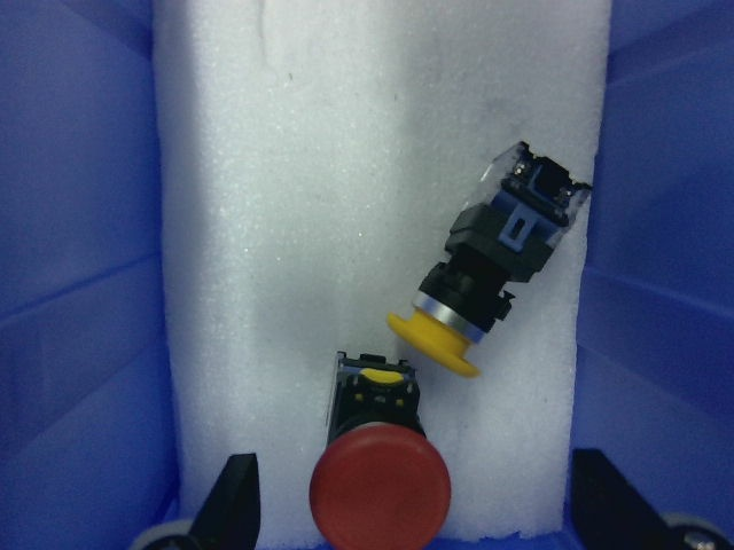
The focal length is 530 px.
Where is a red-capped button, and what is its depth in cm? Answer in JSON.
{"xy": [381, 484], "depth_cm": 14.0}
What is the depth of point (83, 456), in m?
0.149
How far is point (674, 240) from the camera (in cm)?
16.5
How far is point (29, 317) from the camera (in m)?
0.122
